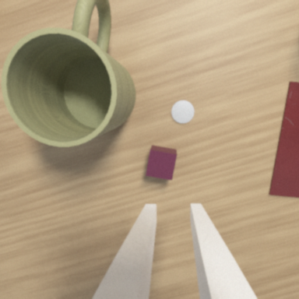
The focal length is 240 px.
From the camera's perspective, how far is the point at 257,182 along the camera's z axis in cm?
23.2

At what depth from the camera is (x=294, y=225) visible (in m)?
0.237

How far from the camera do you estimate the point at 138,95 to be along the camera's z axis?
0.741 feet

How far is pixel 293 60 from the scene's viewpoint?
0.209 metres

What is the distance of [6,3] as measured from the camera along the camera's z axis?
22.0cm

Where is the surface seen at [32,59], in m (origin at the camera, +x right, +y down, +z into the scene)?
(-0.076, -0.058, 0.162)

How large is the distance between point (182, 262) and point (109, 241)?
8.1 cm

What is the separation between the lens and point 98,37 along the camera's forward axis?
196 mm

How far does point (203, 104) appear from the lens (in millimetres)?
222

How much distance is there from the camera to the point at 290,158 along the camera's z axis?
222mm

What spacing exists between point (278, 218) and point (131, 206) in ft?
0.488

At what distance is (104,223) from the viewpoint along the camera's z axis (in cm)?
25.3

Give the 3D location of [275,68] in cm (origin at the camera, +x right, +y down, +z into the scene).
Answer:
(11.4, -7.2, 21.1)

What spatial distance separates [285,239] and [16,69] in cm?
27.6

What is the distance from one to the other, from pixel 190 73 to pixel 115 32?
0.075 m

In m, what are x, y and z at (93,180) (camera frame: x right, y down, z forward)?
(-0.055, 0.031, 0.245)
